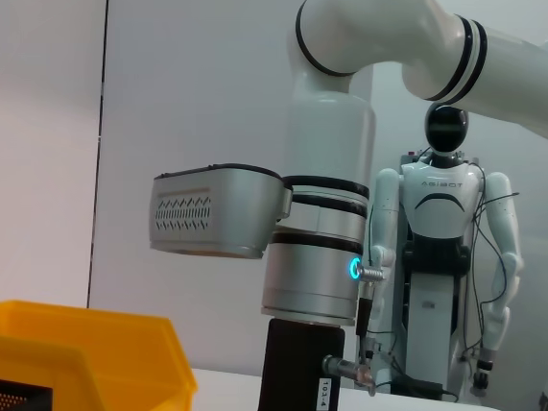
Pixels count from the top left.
1. Depth to the spot at 86,303, please.
It's roughly 87cm from the lens.
2. Depth to the spot at 194,71, please.
It's roughly 85cm from the lens.
3. Depth to the spot at 502,189, please.
It's roughly 219cm from the lens.
4. Depth to the spot at 414,316, please.
It's roughly 238cm from the lens.
5. Depth to the spot at 11,46, please.
It's roughly 69cm from the lens.
6. Depth to the spot at 390,144, please.
It's roughly 251cm from the lens.
7. I need to know if the spot at 437,183 is closer than 99cm to the camera. True or false?
false
